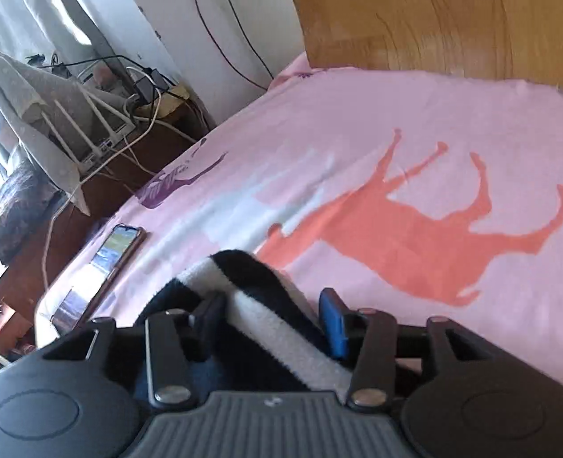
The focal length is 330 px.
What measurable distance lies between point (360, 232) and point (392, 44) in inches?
11.39

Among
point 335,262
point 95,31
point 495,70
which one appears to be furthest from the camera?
point 95,31

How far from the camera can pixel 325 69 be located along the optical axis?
50.2 centimetres

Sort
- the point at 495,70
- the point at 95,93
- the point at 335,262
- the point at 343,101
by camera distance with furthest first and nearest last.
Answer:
the point at 95,93, the point at 343,101, the point at 495,70, the point at 335,262

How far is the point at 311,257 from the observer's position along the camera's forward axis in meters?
0.245

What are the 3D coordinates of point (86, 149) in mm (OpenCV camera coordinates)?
(-399, -162, 590)

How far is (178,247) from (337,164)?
0.581ft

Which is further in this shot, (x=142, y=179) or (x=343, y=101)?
(x=142, y=179)

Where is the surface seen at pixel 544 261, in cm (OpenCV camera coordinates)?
(15.9, 2.0, 15.5)

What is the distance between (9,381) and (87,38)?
96.2cm

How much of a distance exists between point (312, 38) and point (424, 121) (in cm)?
26.7

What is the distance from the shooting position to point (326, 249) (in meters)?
0.243

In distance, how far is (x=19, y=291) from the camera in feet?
1.779

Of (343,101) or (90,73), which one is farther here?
(90,73)

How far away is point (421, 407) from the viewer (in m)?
0.052

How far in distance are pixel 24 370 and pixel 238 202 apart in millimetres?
292

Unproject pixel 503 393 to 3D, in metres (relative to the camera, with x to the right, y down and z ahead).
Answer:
(0.046, 0.034, 0.051)

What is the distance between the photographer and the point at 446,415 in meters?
0.049

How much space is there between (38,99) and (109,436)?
0.661 metres

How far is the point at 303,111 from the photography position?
428 mm

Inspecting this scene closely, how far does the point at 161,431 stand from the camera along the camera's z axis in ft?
0.152

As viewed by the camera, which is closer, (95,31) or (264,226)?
(264,226)

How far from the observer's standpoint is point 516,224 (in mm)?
181
